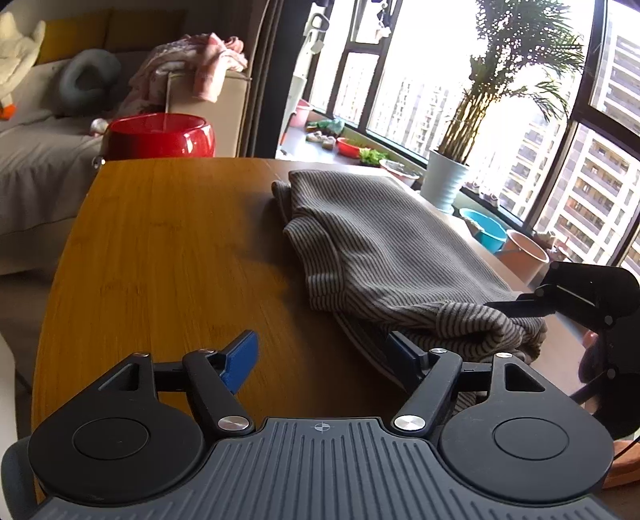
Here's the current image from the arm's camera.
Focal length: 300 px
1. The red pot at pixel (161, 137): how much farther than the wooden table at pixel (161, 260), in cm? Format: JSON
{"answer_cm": 20.3}
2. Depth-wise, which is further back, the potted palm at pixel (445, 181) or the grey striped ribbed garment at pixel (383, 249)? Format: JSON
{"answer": "potted palm"}
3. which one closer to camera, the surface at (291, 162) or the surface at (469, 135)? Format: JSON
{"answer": "surface at (291, 162)"}
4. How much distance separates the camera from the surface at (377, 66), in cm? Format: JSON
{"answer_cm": 256.3}
